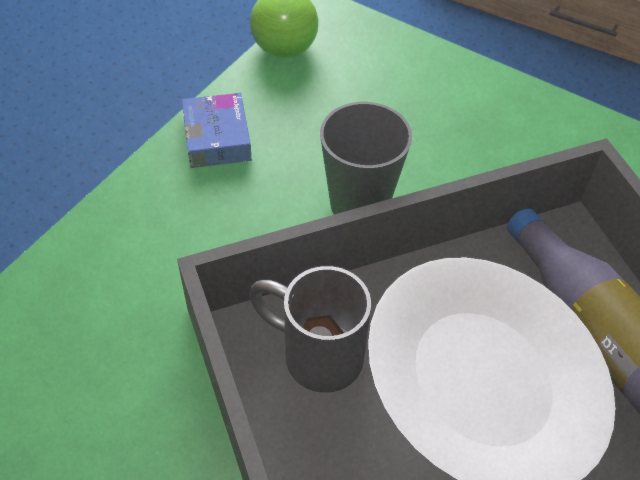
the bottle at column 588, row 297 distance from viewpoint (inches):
25
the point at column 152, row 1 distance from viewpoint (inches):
78
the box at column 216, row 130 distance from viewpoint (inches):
32
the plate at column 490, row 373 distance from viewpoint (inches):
24
